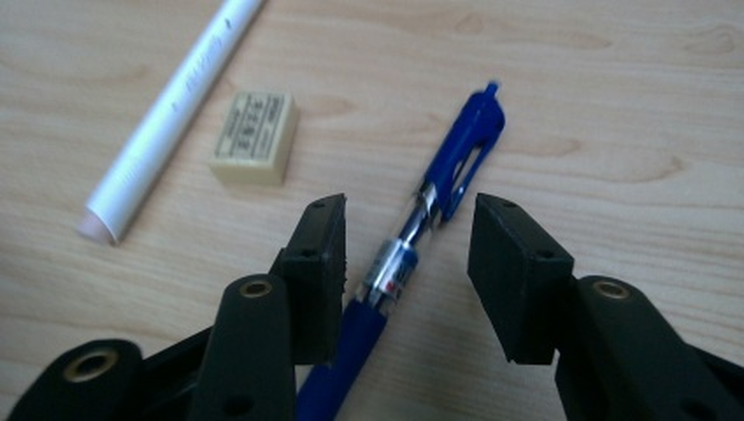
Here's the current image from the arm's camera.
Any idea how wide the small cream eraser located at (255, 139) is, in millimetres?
My estimate is 24 millimetres.

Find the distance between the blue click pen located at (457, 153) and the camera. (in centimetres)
Somewhere near 12.4 centimetres.

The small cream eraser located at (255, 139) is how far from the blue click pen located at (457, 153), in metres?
My estimate is 0.066 metres.

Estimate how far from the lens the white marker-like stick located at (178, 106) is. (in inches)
5.4 inches, roughly.

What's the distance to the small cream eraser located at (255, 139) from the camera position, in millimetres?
About 126 millimetres from the camera.

